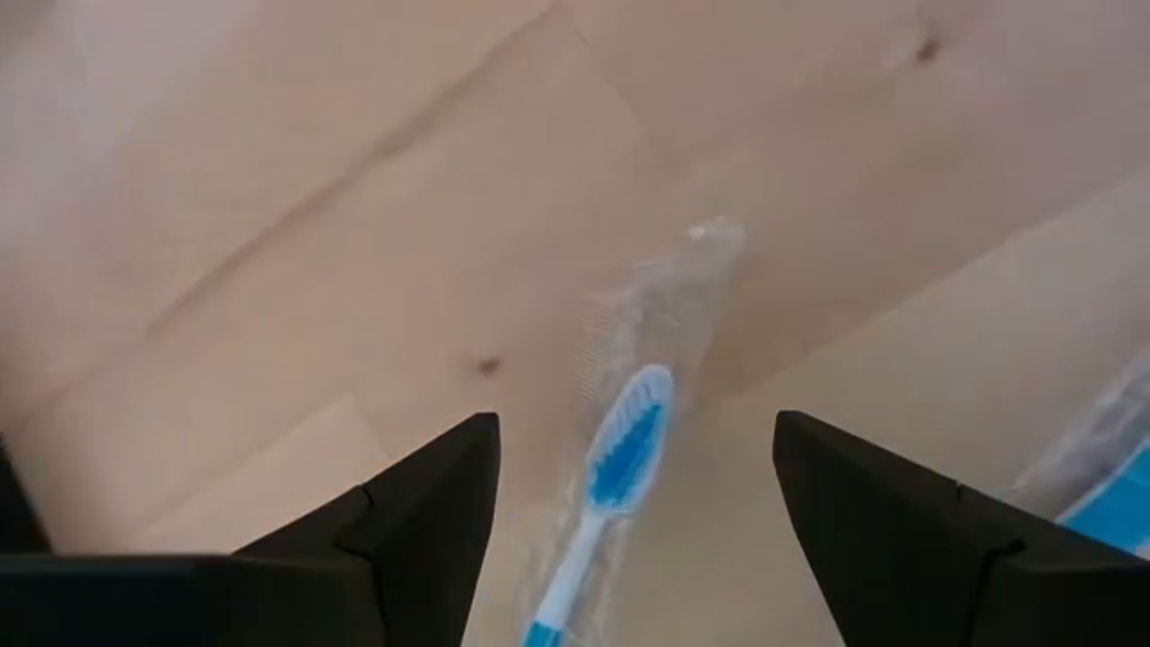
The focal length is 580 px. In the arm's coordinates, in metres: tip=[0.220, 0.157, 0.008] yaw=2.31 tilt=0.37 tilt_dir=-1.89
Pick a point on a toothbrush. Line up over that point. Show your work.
Toothbrush: pixel (624, 455)
Going straight down, the gripper lands at: (643, 412)
Offset right in the image ~ -0.004 m
Offset up in the image ~ -0.011 m
Image right, in the arm's axes = (cos(yaw), sin(yaw)) = (cos(2.31), sin(2.31)) = (-0.674, 0.739)
Image up, in the arm's axes = (-sin(yaw), cos(yaw)) = (-0.739, -0.674)
Move = offset right * image right + offset up * image up = -0.004 * (-0.674, 0.739) + (-0.011) * (-0.739, -0.674) = (0.011, 0.004) m
Goal = tip + move = (0.220, 0.157) + (0.011, 0.004) = (0.231, 0.161) m
Distance to move = sqrt(0.011**2 + 0.004**2) = 0.012 m
Lined up already (within 0.02 m)? 0.012 < 0.02, so yes
